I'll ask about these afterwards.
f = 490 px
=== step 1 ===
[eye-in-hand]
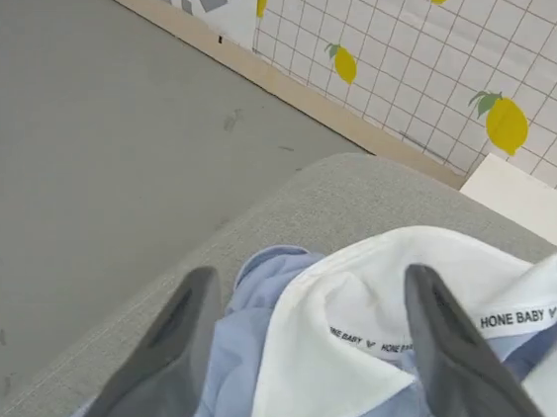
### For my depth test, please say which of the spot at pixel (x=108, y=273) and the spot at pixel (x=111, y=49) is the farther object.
spot at pixel (x=111, y=49)

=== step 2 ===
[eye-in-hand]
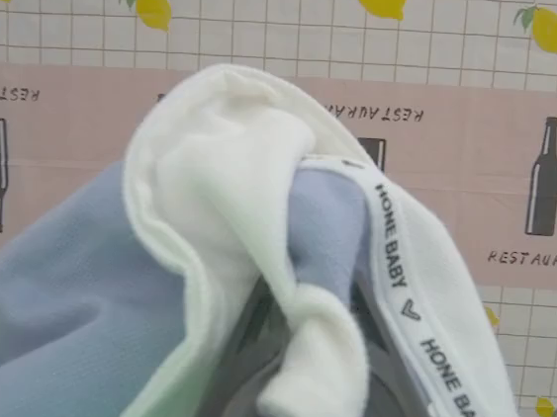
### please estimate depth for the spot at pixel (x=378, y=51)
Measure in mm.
753

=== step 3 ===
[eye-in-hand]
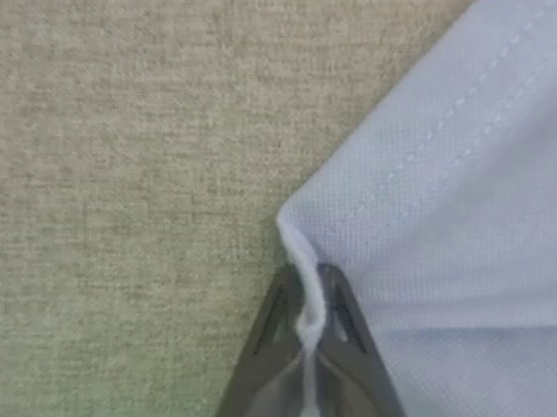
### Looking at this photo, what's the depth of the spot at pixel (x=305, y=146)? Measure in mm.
95

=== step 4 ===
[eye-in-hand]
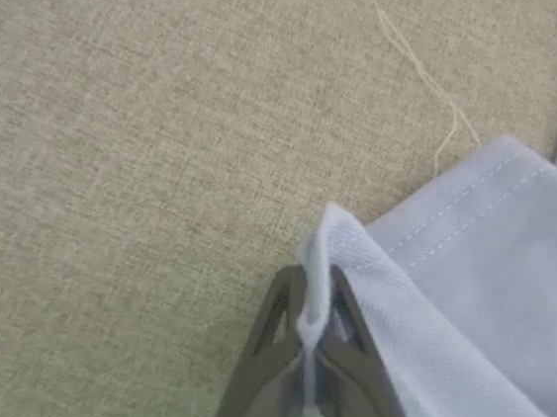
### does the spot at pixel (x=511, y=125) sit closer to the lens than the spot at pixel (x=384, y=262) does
no

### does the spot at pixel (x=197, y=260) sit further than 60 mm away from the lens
yes

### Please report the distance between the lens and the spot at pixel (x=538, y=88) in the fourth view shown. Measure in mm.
178

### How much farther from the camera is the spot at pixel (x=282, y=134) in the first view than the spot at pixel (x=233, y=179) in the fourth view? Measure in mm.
969

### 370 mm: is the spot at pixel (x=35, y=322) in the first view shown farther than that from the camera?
yes

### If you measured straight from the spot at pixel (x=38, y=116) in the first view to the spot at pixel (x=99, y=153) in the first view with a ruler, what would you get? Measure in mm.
171

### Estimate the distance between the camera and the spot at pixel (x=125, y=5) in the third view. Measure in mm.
99

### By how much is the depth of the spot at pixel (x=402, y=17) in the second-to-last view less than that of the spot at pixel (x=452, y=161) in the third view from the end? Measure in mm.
659

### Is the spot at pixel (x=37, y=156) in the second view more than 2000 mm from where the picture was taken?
no

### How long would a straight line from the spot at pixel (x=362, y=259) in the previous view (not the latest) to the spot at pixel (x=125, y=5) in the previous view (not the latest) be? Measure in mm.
68

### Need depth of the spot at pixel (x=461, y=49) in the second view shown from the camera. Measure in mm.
747

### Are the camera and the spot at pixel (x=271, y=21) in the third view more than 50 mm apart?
yes

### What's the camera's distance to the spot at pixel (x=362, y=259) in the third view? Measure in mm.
93

